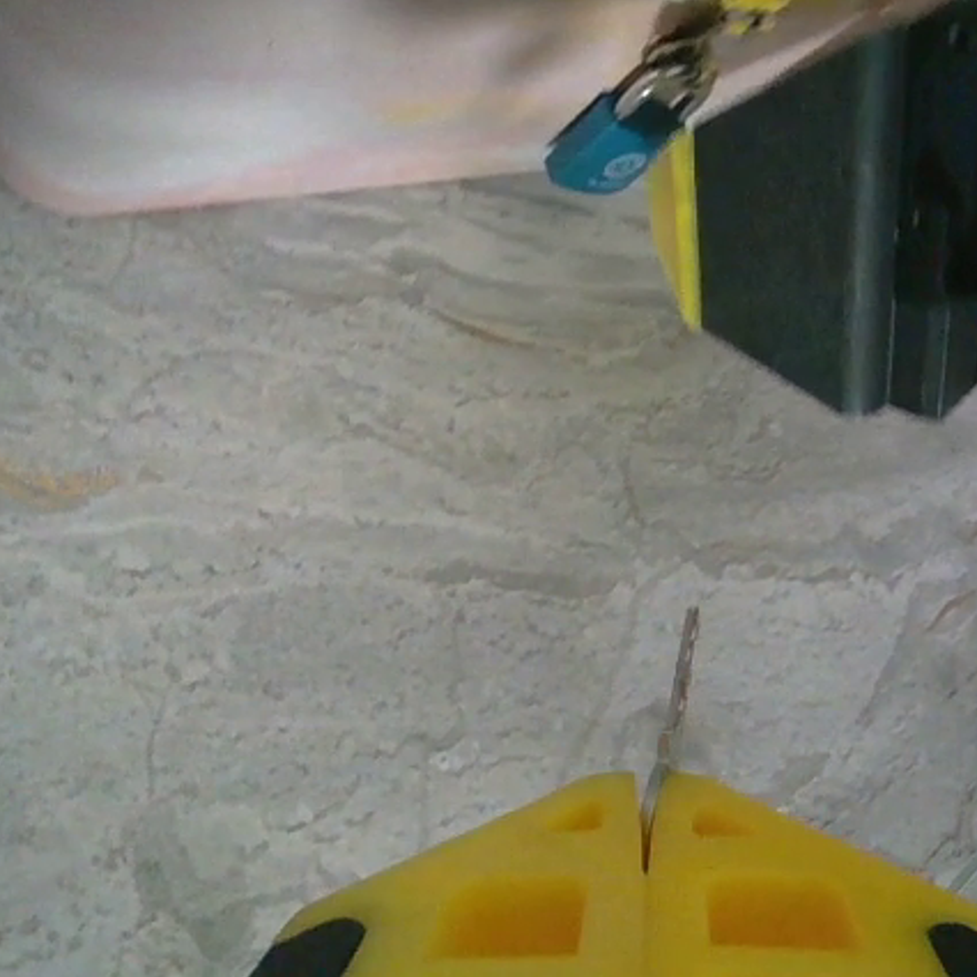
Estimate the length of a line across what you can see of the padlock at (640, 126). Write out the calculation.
Physical size ≈ 1.2 cm
Edges: (607, 93), (662, 148)
Size in pixels = √((662 - 607)² + (148 - 93)²) = 78 px
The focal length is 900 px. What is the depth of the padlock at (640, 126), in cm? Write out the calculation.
Depth = focal length × physical size / size in pixels = 900 × 1.2 / 78 = 13.8 cm
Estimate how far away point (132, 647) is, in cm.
14.6
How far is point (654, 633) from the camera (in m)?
0.21
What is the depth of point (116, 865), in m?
0.14
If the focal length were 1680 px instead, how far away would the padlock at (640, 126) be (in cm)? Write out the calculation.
Depth = focal length × physical size / size in pixels = 1680 × 1.2 / 78 = 25.8 cm
